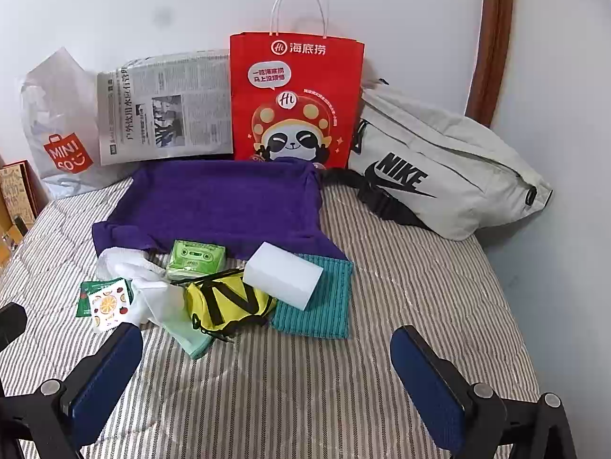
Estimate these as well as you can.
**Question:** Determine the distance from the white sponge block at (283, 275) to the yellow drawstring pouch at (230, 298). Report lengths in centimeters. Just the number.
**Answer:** 7.0

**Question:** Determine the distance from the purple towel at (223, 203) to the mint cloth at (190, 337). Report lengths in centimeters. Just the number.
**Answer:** 25.7

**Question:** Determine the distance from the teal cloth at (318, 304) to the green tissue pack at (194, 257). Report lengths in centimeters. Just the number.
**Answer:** 17.1

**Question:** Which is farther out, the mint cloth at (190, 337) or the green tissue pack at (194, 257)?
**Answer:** green tissue pack

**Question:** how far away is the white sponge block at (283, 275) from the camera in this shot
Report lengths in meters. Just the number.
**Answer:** 0.322

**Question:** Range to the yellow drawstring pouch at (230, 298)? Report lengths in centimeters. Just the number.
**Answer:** 34.0

